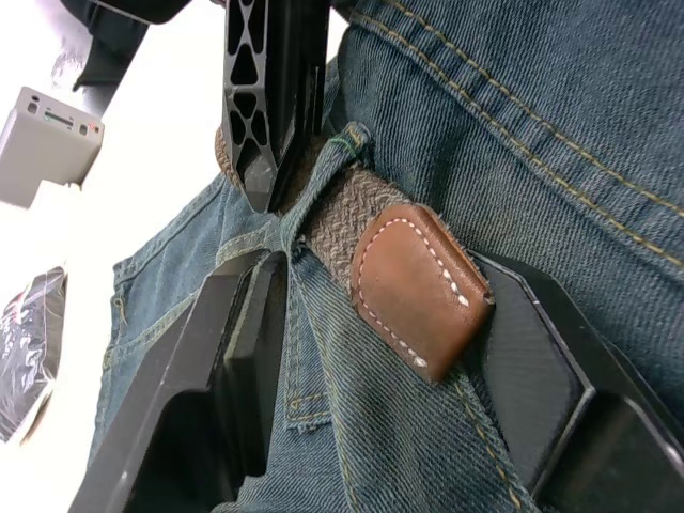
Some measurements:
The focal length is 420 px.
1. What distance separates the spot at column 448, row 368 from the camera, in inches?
About 3.4 in.
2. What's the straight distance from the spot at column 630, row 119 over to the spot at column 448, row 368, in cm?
About 6.3 cm.
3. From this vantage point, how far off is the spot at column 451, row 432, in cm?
About 8.7 cm.
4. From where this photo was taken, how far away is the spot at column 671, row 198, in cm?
About 7.8 cm.
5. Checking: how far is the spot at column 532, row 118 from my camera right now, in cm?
About 9.7 cm.
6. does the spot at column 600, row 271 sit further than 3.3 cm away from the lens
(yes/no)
Yes.
